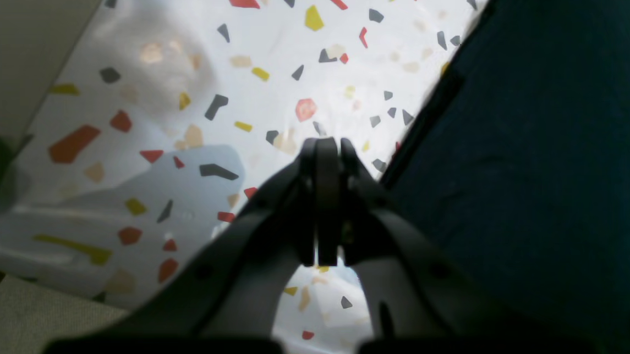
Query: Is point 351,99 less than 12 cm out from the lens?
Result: No.
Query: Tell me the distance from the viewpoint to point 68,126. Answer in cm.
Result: 13.3 cm.
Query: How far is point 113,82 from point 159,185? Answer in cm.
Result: 5.1 cm.
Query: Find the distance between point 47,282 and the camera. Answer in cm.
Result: 13.1 cm.
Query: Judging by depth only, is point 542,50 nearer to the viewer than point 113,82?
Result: No.
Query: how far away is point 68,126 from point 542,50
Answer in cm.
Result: 31.2 cm.
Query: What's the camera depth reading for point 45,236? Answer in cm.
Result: 13.3 cm.
